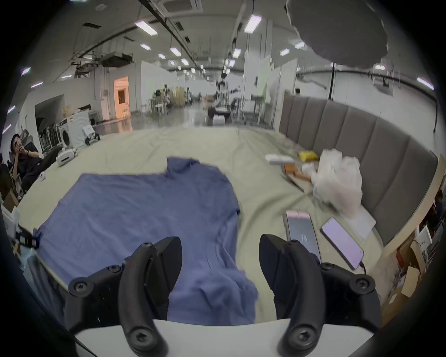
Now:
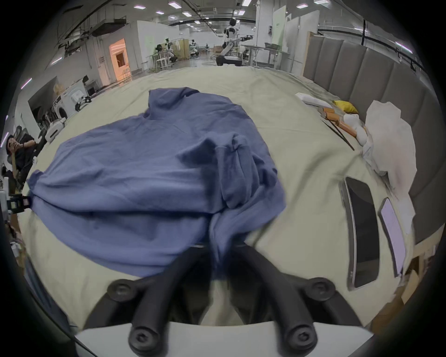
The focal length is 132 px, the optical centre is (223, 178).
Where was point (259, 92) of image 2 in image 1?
[238, 159]
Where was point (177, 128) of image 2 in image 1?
[188, 188]
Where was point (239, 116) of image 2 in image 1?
[224, 181]
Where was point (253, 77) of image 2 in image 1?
[236, 142]
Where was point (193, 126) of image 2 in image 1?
[198, 187]
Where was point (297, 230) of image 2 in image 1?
[252, 238]
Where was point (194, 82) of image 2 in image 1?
[194, 148]
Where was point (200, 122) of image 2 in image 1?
[202, 185]
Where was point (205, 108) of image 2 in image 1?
[204, 175]
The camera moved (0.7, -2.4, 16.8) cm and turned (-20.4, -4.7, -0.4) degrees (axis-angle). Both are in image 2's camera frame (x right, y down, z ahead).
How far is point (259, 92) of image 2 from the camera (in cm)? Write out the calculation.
Same point in image 1: (238, 159)
Lens distortion: too large to triangulate
Depth: about 31.4 cm
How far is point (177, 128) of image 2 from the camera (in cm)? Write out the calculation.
Same point in image 1: (188, 188)
Lens distortion: too large to triangulate
Depth: about 20.0 cm
